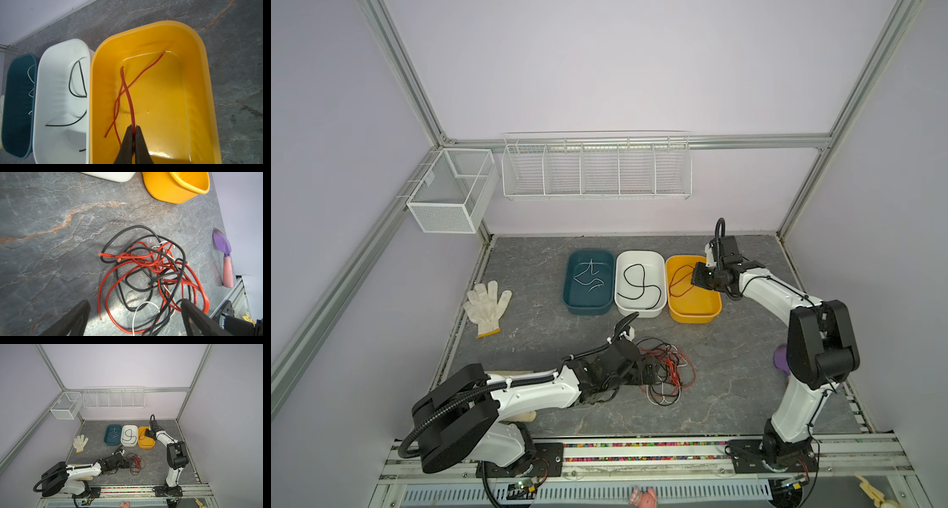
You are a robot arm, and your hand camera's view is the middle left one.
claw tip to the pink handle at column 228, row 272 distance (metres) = 0.400
